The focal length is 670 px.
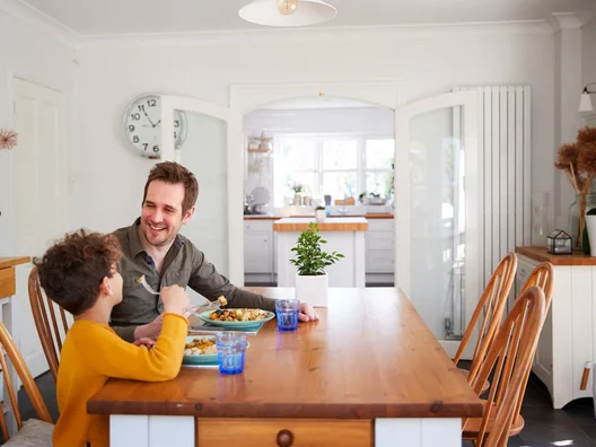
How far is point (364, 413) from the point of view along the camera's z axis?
56.3 inches

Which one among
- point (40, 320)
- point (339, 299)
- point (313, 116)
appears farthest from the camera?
point (313, 116)

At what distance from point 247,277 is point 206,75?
174 inches

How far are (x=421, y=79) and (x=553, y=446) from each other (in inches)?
111

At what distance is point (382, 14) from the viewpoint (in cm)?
463

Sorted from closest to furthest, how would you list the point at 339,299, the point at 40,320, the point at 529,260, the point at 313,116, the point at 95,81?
the point at 40,320 < the point at 339,299 < the point at 529,260 < the point at 95,81 < the point at 313,116

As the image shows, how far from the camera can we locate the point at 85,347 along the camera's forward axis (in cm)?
158

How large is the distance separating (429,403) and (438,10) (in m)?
3.67

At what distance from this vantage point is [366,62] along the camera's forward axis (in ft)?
16.7

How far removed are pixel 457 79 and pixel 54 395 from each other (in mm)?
3537

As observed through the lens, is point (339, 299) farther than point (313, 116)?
No

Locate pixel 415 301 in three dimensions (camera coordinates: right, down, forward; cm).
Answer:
(90, 60, 516)

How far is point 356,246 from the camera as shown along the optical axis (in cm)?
556

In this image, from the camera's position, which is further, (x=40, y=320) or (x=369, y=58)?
(x=369, y=58)

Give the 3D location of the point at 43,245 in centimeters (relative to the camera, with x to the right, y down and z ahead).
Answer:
(-180, 16, 473)

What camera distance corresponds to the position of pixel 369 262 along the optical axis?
9.07m

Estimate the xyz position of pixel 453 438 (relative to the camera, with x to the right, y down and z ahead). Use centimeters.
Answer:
(33, 46, 144)

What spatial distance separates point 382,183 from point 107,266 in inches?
330

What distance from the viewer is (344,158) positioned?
9.92m

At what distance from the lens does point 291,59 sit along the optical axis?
511 centimetres

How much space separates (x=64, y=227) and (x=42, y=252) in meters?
0.42

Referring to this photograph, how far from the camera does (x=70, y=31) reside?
4.98m

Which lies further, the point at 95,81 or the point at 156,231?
the point at 95,81
